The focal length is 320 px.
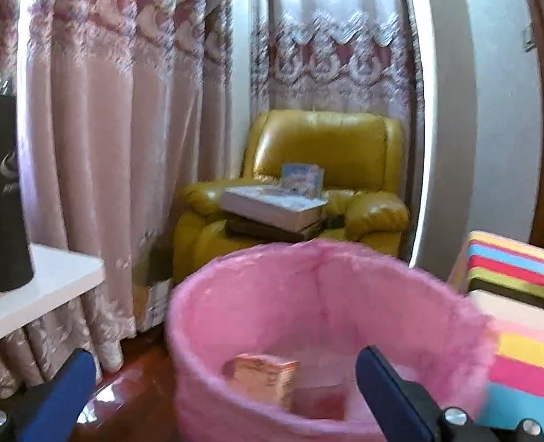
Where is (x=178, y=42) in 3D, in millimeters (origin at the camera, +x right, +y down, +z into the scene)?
(-433, -920, 1373)

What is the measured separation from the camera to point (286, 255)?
1.152 ft

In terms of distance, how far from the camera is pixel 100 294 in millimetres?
929

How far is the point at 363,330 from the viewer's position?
0.325 meters

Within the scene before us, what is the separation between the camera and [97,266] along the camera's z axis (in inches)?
12.59

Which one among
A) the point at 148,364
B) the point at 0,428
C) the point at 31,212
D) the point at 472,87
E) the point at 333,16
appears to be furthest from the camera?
the point at 333,16

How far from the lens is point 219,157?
1742 mm

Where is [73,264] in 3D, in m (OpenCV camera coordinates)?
(-0.232, 0.046, 0.317)

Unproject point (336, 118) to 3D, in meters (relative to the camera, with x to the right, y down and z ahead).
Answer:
(0.388, -0.607, 1.777)

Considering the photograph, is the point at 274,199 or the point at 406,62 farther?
the point at 406,62

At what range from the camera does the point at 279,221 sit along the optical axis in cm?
113.2

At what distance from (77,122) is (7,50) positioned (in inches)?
13.62

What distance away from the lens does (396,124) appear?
1751 millimetres

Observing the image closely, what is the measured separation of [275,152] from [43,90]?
1.344m

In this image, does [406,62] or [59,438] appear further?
[406,62]

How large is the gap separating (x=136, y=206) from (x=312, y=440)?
128.0 cm

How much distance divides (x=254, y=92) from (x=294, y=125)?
17.74 inches

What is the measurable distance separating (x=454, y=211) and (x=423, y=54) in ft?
3.234

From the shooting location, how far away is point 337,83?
1.962m

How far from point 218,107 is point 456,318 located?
5.461ft

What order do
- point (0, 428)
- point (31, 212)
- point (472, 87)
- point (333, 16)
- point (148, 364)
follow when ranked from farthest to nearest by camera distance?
point (333, 16) → point (472, 87) → point (148, 364) → point (31, 212) → point (0, 428)

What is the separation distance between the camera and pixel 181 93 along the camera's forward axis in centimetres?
145.6

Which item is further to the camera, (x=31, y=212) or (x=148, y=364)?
(x=148, y=364)
